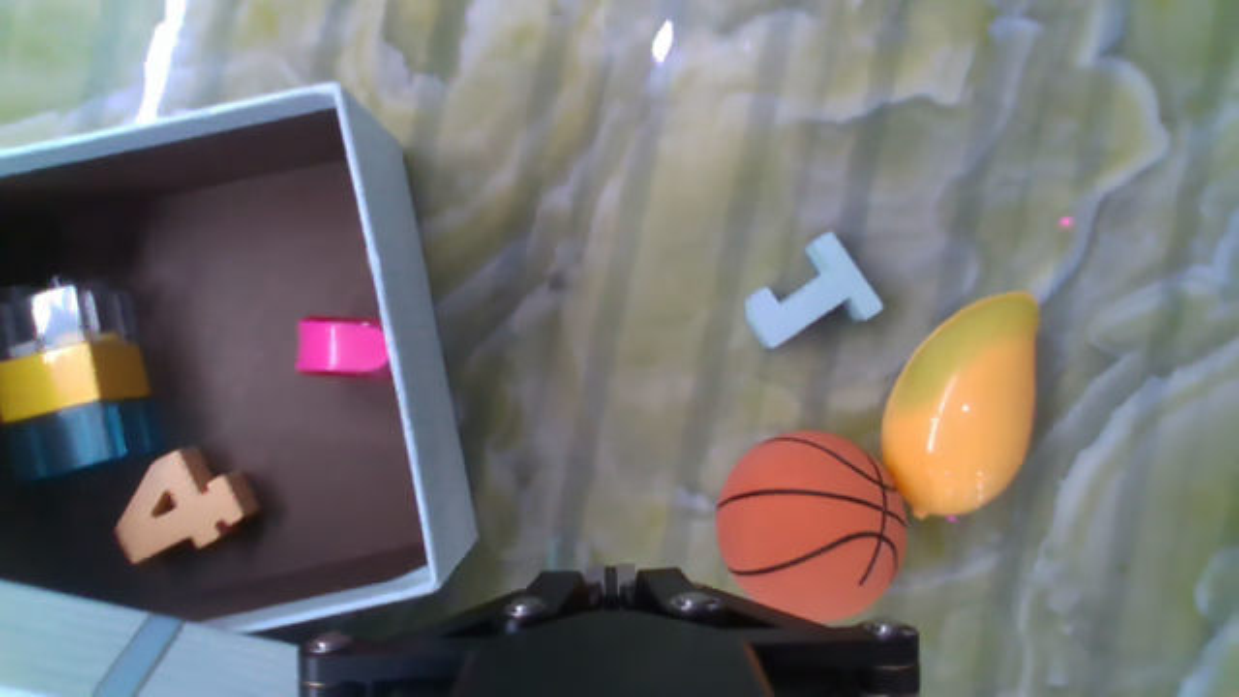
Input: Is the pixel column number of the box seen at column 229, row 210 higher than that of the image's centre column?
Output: No
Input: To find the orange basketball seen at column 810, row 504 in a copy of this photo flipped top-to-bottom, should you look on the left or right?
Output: Right
